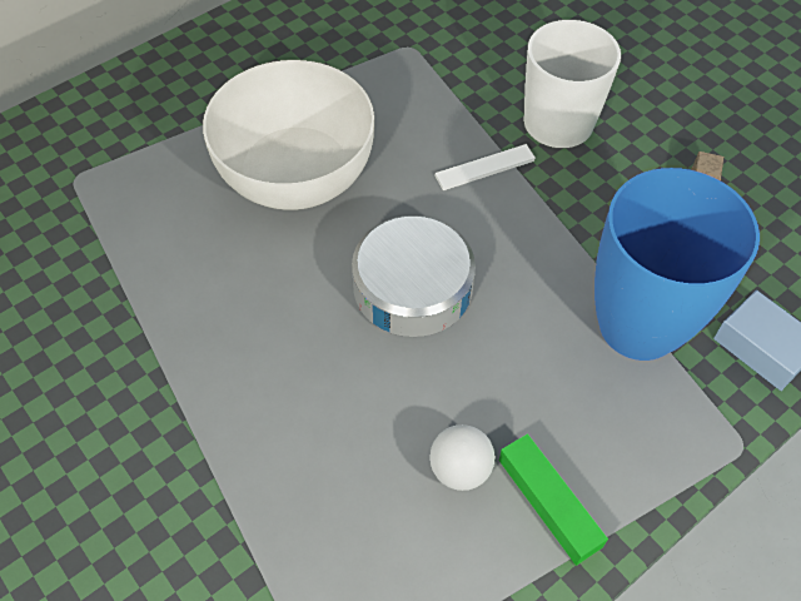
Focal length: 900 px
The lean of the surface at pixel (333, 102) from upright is 23°.
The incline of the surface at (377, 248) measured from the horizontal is 0°.
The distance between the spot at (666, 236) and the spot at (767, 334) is 9.4cm.
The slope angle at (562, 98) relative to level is 86°.
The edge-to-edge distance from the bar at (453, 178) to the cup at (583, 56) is 1.3cm.
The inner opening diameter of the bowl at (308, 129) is 12.0cm.
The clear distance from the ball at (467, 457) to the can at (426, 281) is 7.8cm.
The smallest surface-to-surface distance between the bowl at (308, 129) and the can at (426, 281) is 3.9cm.
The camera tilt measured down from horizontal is 57°.
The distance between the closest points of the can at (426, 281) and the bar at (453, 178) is 5.2cm.
